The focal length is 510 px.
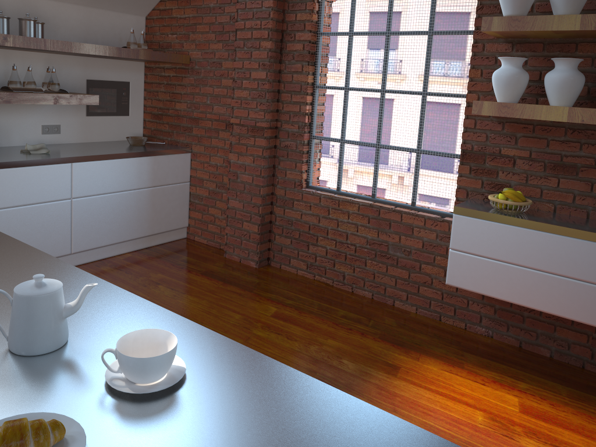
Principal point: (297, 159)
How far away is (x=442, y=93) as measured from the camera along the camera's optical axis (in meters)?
3.39

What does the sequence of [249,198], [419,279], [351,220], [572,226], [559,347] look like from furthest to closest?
[249,198]
[351,220]
[419,279]
[559,347]
[572,226]

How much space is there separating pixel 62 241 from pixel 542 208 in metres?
3.33

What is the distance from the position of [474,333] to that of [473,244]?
742 mm

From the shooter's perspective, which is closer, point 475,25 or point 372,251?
point 475,25

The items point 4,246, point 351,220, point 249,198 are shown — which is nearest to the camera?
point 4,246

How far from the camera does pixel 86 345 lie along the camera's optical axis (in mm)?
1115

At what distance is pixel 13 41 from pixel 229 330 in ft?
7.80

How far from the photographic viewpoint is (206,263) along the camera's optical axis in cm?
422

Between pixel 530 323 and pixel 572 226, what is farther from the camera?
pixel 530 323

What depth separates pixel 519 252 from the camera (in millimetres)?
2774

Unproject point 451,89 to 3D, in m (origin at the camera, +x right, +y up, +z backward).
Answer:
(2.04, 0.92, -6.79)

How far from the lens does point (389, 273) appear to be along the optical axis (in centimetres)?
363

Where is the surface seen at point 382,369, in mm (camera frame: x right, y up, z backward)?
(461, -1145, -2788)

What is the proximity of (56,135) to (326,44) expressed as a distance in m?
2.47

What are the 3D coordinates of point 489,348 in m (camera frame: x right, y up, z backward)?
(1.16, -1.15, -3.10)

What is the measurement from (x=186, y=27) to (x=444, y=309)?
10.6ft

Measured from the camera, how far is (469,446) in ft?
7.27

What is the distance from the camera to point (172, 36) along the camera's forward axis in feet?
15.8

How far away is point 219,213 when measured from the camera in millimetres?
4611

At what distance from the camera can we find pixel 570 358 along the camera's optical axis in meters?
2.98

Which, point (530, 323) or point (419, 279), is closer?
point (530, 323)

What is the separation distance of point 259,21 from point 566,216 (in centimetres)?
254
